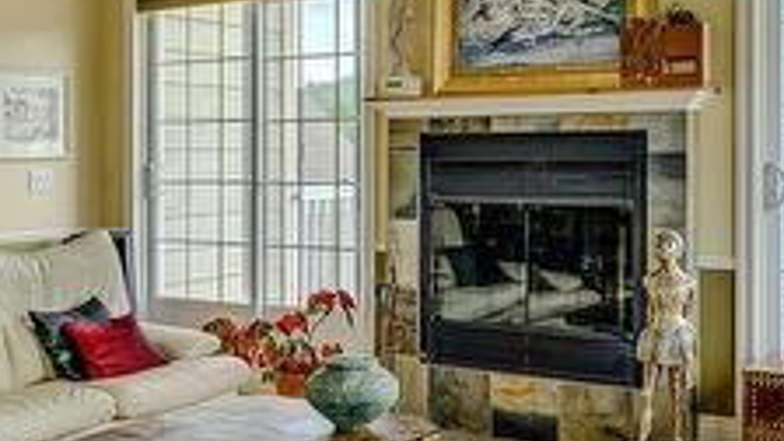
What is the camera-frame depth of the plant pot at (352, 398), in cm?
373.8
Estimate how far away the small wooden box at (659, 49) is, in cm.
495.7
